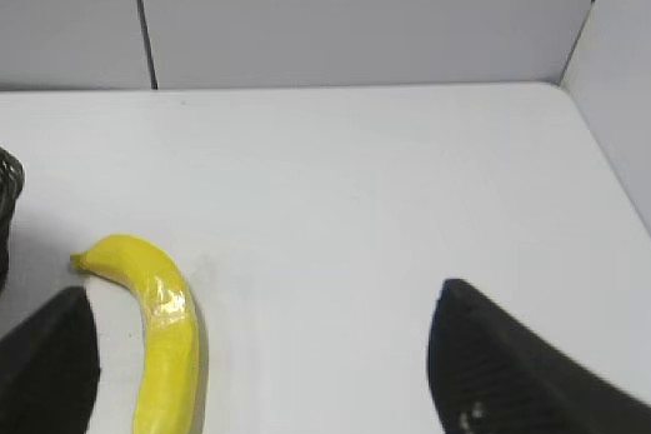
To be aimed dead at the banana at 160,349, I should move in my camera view down.
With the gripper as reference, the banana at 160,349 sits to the left.
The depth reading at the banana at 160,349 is 35.7 cm.
